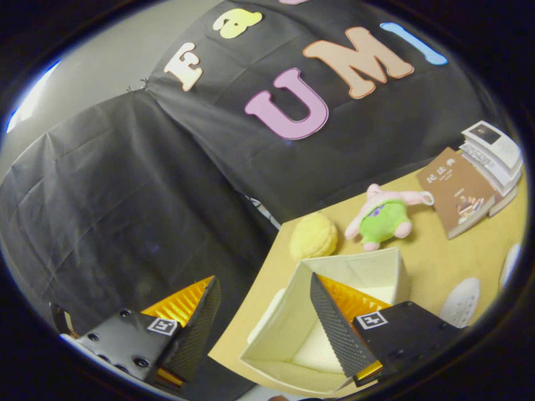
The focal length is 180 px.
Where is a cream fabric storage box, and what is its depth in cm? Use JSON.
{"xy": [349, 260], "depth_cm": 27.0}
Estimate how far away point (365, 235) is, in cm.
40.1
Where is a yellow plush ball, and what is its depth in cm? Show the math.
Pixel: (314, 236)
Endpoints: (289, 240), (339, 230)
Apparent span = sqrt((339 - 289)^2 + (240 - 230)^2) = 51 px
True span ≈ 15.5 cm
Depth = focal length * true span / apparent span = 180 * 15.5 / 51 = 54.7 cm
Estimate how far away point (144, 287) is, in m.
0.522
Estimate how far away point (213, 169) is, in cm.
93.2
